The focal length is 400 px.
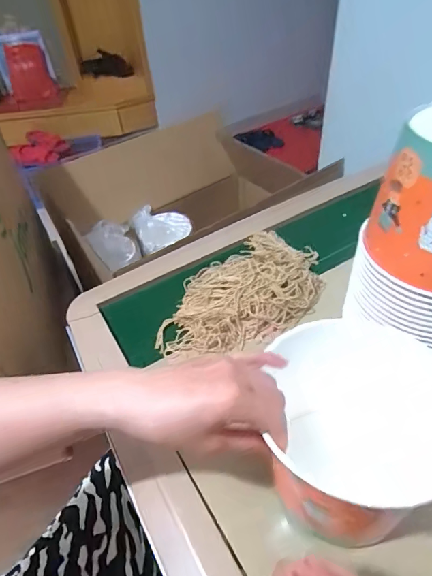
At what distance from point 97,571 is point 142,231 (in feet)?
3.038

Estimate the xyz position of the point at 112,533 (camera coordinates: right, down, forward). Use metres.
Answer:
(-0.137, 0.323, 0.522)

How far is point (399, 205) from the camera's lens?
36.6 cm

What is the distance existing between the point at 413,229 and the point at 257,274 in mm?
222

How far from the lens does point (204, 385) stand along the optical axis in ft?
0.895

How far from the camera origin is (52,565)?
1.578ft

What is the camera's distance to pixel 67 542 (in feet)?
1.653

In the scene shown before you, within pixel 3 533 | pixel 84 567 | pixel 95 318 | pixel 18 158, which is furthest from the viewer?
pixel 18 158

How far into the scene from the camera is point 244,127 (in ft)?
8.415

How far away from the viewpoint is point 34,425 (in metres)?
0.299

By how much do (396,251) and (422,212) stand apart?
0.050m

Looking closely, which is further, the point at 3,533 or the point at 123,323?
the point at 3,533

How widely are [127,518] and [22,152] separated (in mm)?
2069

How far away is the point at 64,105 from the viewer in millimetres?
2217

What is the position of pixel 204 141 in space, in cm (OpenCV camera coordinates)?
(-5.8, -75.7, 205.7)

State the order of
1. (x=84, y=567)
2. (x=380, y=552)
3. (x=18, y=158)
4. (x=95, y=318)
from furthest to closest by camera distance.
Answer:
(x=18, y=158)
(x=95, y=318)
(x=84, y=567)
(x=380, y=552)

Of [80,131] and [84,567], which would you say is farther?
[80,131]

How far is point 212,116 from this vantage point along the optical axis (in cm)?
184.6

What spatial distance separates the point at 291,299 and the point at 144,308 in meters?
0.229

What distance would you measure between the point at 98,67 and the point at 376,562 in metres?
2.634

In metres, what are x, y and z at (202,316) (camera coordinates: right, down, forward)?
(-0.019, 0.039, 0.547)

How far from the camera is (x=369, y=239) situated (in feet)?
1.415

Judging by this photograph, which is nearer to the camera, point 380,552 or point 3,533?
point 380,552
